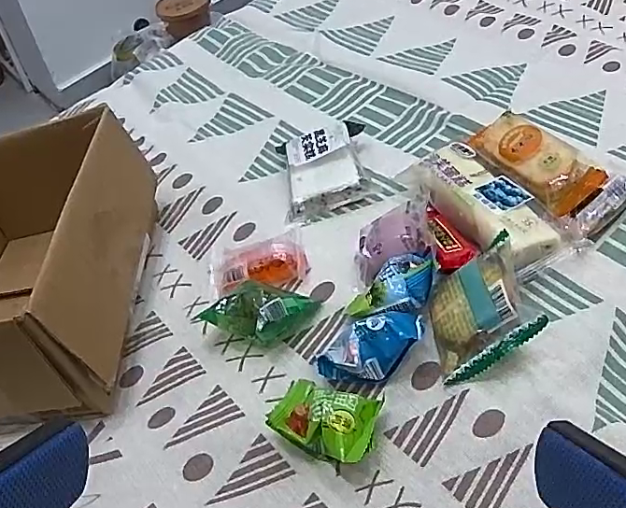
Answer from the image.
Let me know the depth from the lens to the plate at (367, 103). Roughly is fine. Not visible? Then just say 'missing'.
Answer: missing
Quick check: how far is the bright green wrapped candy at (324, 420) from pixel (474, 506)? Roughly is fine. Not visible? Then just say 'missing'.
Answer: Approximately 8 cm.
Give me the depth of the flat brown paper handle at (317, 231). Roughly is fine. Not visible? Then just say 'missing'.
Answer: missing
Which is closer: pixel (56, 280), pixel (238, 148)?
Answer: Pixel (56, 280).
